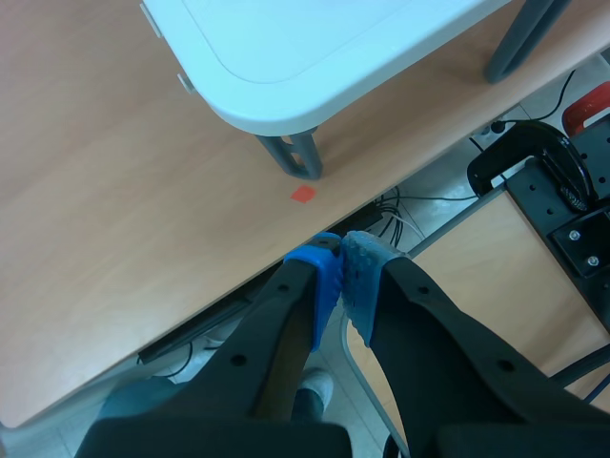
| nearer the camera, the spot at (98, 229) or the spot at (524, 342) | the spot at (524, 342) |
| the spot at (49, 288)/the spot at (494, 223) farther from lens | the spot at (49, 288) |
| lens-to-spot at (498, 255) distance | 394 mm |
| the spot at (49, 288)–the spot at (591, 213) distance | 630 mm |
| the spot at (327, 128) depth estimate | 445 mm |
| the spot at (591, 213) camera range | 365 mm |
